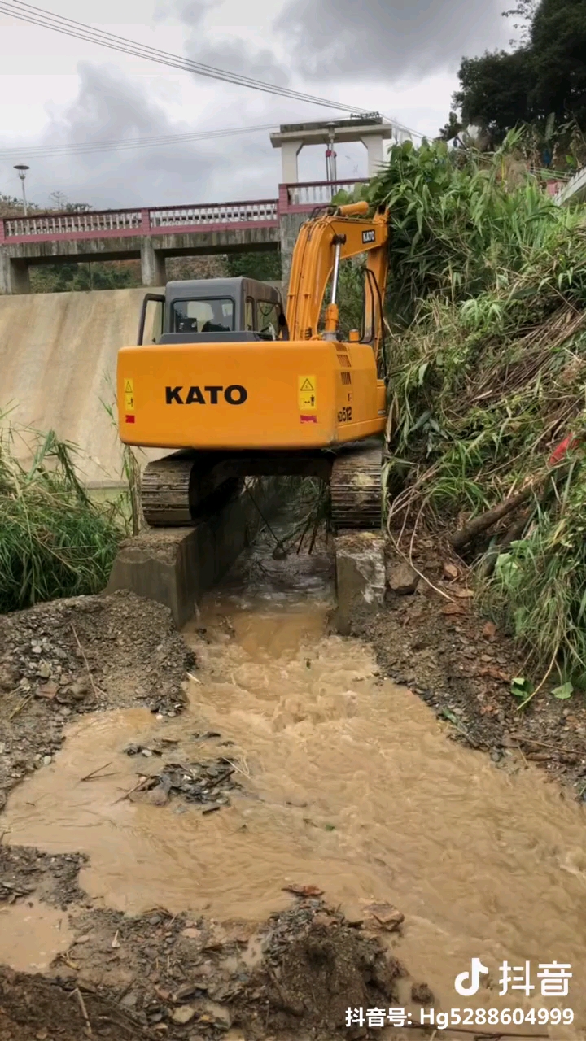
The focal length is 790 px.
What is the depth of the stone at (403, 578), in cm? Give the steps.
Opposite edges: (403, 560), (403, 595)
Physical size ≈ 22.8 cm
Apparent size = 595 - 560 = 35 px
Depth = focal length · physical size / apparent size = 790 · 22.8 / 35 = 514.6 cm
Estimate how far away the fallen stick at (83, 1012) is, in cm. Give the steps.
Opposite edges: (74, 988), (91, 1037)
Physical size ≈ 14.1 cm
Apparent size = √((91 - 74)² + (1037 - 988)²) = 52 px
Depth = focal length · physical size / apparent size = 790 · 14.1 / 52 = 214.2 cm
